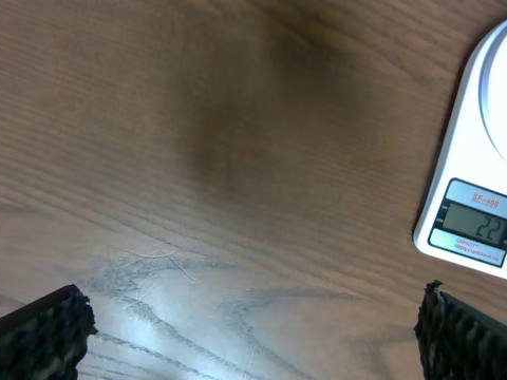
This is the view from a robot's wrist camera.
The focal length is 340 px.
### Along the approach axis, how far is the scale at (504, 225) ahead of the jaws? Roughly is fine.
Around 16 cm forward.

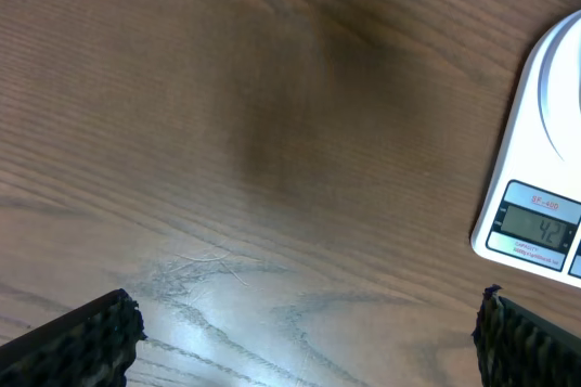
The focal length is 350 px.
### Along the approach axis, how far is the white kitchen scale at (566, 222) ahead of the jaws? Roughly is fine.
Around 16 cm forward.

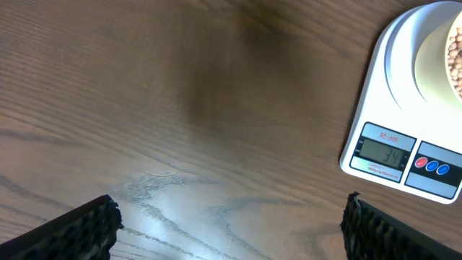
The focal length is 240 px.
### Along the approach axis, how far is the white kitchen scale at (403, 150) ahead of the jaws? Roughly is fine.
Around 16 cm forward.

